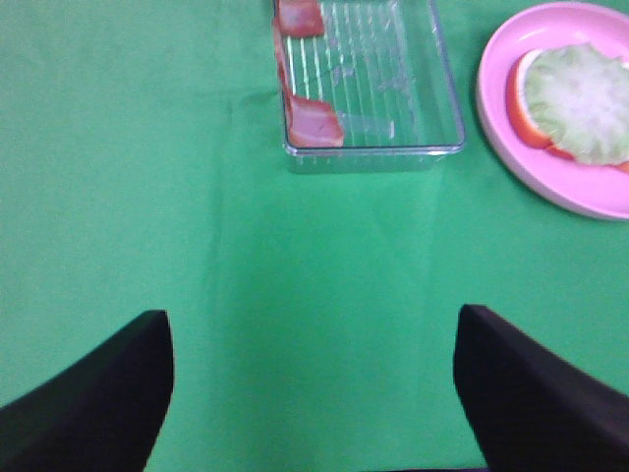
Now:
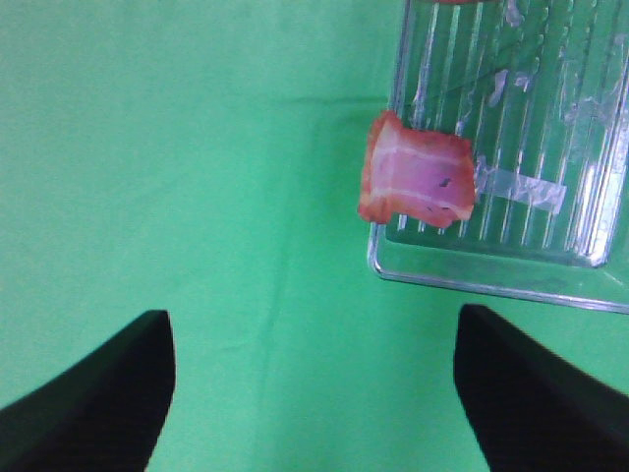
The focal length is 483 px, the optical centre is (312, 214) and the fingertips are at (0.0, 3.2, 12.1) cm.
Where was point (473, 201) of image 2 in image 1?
[342, 133]
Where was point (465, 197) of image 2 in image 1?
[336, 131]
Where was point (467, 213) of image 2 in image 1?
[340, 141]
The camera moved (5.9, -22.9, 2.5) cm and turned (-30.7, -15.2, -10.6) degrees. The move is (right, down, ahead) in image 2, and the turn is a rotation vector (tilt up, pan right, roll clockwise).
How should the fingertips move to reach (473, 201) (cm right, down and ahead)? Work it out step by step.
Same point in image 1: (342, 133)
Lens distortion: small
Corrected for the turn = (342, 133) rotated by (30.7, 15.2, 10.6) degrees = (560, -188)
Disparity in y = -188 - 201 = -389 px
Pixels from centre = -188 - 214 = -402 px
Depth = (focal length * move down - pixels from centre * move ahead) / disparity = (483 * (-22.9) - (-402) * 2.5) / (-389) = (-11060.7 - (-1005)) / (-389) = -10055.7 / (-389) = 25.9 cm
Right of the camera = (x - centre x) * depth / focal length = (473 - 312) * 25.9 / 483 = 8.6 cm
Down from the camera = (y - centre y) * depth / focal length = (201 - 214) * 25.9 / 483 = -0.7 cm
Offset = (right, down, depth) - fingertips = (8.6, -0.7, 25.9) - (0.0, 3.2, 12.1) = (8.6, -3.9, 13.8) cm
Between the fingers? no
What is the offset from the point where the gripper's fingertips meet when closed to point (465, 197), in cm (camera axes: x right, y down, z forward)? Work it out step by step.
Same point in image 1: (336, 131)
Lens distortion: small
Corrected for the turn = (336, 131) rotated by (30.7, 15.2, 10.6) degrees = (552, -192)
Disparity in y = -192 - 197 = -389 px
Pixels from centre = -192 - 214 = -406 px
Depth = (focal length * move down - pixels from centre * move ahead) / disparity = (483 * (-22.9) - (-406) * 2.5) / (-389) = (-11060.7 - (-1015)) / (-389) = -10045.7 / (-389) = 25.8 cm
Right of the camera = (x - centre x) * depth / focal length = (465 - 312) * 25.8 / 483 = 8.2 cm
Down from the camera = (y - centre y) * depth / focal length = (197 - 214) * 25.8 / 483 = -0.9 cm
Offset = (right, down, depth) - fingertips = (8.2, -0.9, 25.8) - (0.0, 3.2, 12.1) = (8.2, -4.1, 13.7) cm
Between the fingers? no
